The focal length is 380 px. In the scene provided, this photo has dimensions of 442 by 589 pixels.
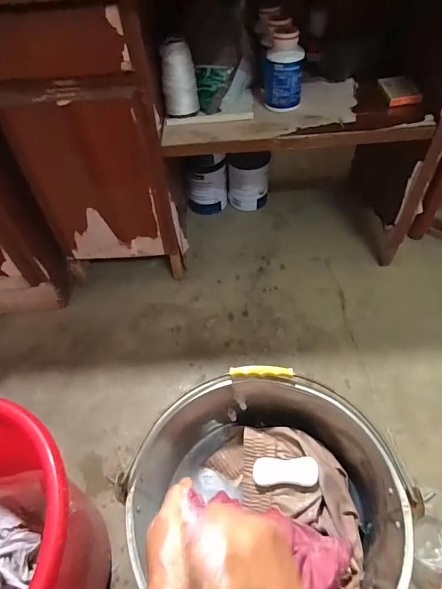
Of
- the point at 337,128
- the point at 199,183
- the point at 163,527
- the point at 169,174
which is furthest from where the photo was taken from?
the point at 199,183

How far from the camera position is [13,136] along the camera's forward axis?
73.3 centimetres

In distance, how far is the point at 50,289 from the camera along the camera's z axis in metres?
0.989

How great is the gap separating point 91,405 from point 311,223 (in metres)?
0.783

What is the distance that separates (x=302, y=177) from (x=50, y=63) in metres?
0.785

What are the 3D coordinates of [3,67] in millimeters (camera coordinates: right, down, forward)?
(-360, -376, 635)

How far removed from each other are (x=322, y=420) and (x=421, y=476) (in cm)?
28.6

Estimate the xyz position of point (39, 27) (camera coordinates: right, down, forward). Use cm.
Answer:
(-29.3, -43.2, 61.9)

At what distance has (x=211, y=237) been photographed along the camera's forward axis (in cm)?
112.9

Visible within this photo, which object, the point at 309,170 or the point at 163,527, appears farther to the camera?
the point at 309,170

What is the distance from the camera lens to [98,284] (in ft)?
3.476

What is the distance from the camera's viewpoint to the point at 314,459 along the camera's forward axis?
538 mm

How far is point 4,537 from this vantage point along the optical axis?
0.534m

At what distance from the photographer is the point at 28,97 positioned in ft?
2.261

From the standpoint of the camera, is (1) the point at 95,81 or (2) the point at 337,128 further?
(2) the point at 337,128

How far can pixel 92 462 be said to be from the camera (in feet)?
2.548

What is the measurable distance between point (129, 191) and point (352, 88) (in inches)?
21.00

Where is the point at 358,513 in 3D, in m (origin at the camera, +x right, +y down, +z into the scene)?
(0.191, 0.306, 0.534)

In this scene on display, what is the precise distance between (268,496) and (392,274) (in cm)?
69.6

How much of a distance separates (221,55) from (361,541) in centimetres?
88.3

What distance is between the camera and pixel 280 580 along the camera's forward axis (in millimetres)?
292

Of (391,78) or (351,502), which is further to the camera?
(391,78)

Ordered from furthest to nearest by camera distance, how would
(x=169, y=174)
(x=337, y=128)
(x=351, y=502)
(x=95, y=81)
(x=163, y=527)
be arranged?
(x=169, y=174) → (x=337, y=128) → (x=95, y=81) → (x=351, y=502) → (x=163, y=527)
